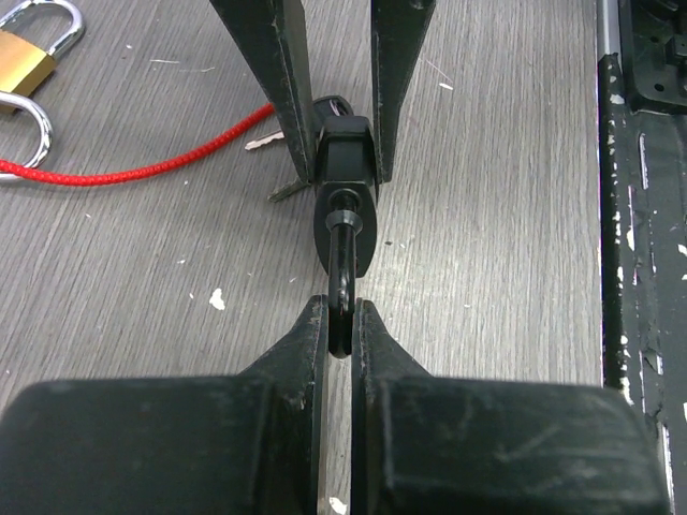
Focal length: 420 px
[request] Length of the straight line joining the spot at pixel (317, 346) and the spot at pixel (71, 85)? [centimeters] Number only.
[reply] 24
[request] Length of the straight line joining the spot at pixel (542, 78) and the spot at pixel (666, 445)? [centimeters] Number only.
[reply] 22
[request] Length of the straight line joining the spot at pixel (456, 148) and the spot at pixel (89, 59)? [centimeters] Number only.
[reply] 22
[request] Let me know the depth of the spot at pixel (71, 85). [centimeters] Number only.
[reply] 24
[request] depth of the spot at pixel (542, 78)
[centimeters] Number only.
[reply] 27
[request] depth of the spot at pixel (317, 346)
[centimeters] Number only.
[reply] 10
